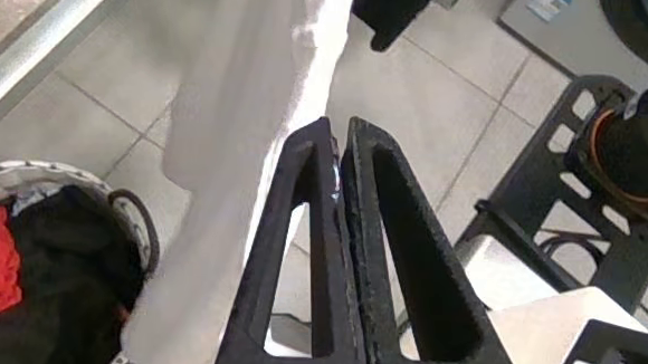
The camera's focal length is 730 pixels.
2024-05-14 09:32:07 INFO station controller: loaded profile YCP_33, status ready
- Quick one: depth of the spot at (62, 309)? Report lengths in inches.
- Measured from the camera, the spot at (62, 309) is 40.1 inches away.
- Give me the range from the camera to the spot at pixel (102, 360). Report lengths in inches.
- Measured from the camera, the spot at pixel (102, 360) is 41.2 inches away.
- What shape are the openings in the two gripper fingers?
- Long and roughly triangular
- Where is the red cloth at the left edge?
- In the basket
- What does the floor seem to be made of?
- Light-coloured tiles
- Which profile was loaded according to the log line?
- YCP_33
